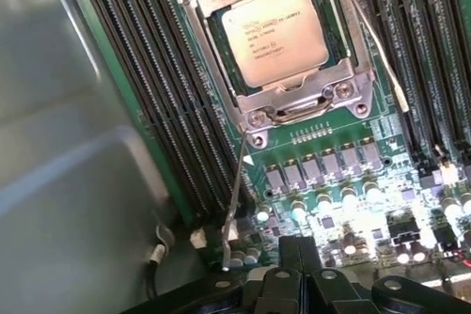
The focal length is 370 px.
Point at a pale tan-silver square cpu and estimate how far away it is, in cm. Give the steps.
Position in the image: (274, 32)
Edge pixels: (230, 48), (317, 15)
Size in pixels = √((317 - 230)² + (48 - 15)²) = 93 px
True size ≈ 4.3 cm
Distance = focal length · true size / size in pixels = 370 · 4.3 / 93 = 17.1 cm
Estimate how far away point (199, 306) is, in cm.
9.3
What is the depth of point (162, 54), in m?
0.186
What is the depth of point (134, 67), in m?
0.191
